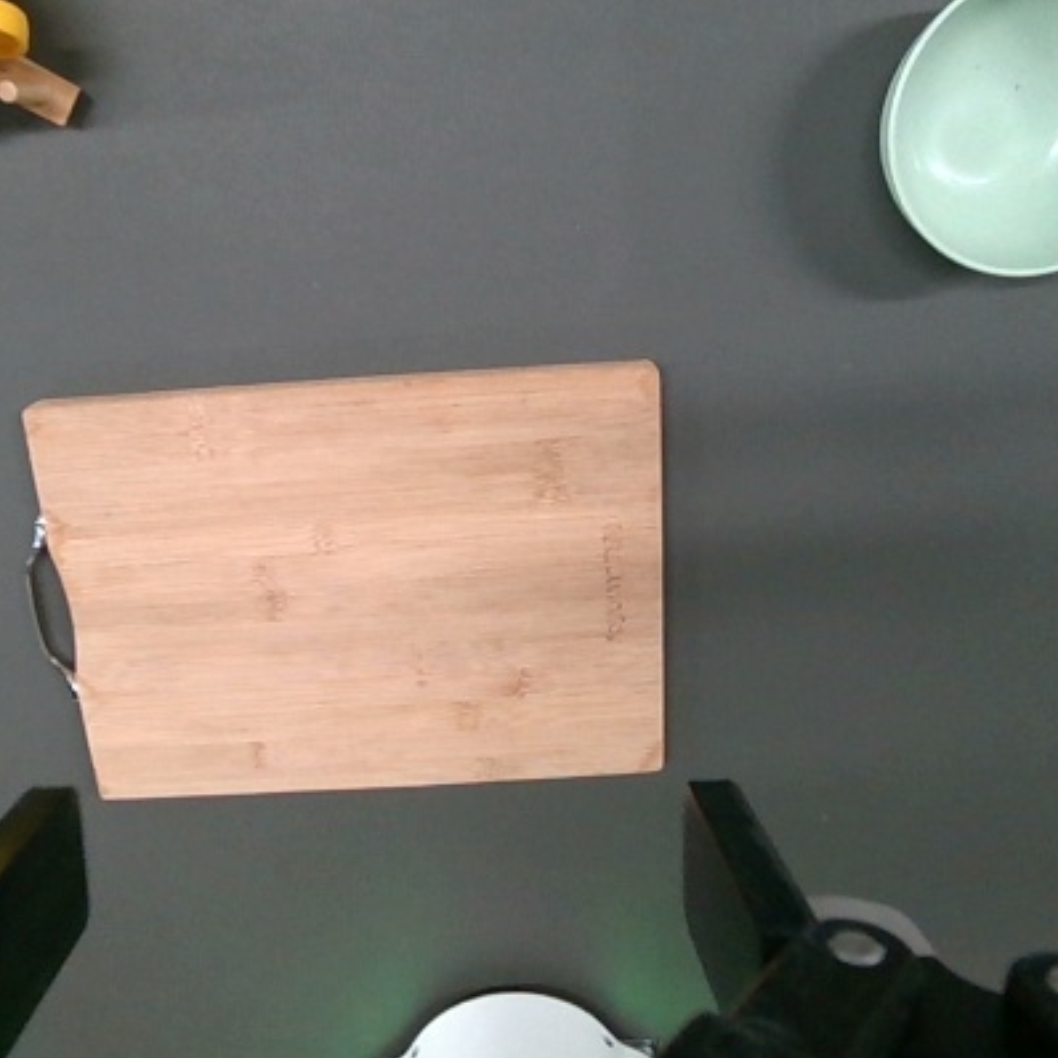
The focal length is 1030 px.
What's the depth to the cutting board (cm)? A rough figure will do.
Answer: 56 centimetres
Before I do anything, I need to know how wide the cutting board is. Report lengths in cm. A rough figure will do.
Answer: 33 centimetres
